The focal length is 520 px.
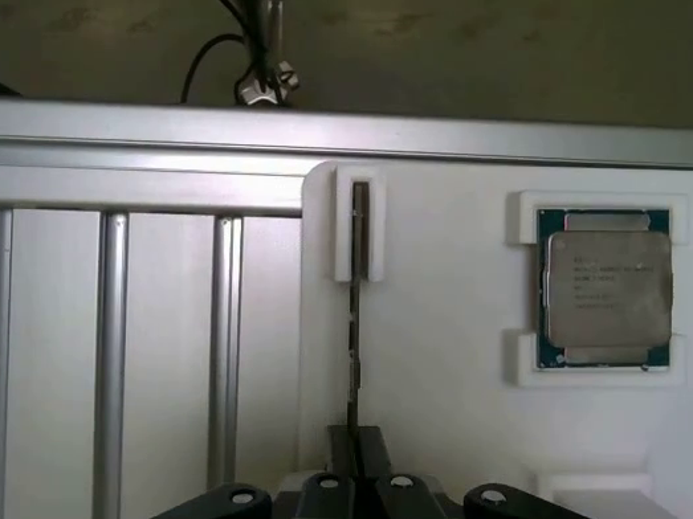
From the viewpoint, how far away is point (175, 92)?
101.7cm

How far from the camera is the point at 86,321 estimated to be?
176mm

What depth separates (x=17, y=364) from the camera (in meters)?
0.17

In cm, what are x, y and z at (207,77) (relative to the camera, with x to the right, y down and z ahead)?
(-28.0, -36.7, 102.3)

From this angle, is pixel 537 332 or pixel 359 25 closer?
pixel 537 332

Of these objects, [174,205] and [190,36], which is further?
[190,36]

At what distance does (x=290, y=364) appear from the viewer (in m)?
0.18

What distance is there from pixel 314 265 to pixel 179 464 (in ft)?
0.28

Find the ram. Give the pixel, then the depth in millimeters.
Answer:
(357, 334), 172 millimeters

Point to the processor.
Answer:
[604,294]

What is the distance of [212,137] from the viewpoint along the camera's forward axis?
17.8 cm

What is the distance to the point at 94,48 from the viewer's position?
1.00 m

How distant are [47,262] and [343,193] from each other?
0.11 m

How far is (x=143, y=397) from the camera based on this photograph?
0.18 meters

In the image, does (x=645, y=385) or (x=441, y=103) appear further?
(x=441, y=103)

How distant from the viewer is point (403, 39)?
1.07 m

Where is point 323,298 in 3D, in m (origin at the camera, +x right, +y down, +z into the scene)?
(-0.008, 0.013, 0.178)

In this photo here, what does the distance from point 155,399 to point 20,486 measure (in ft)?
0.18

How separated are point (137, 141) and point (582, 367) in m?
0.17
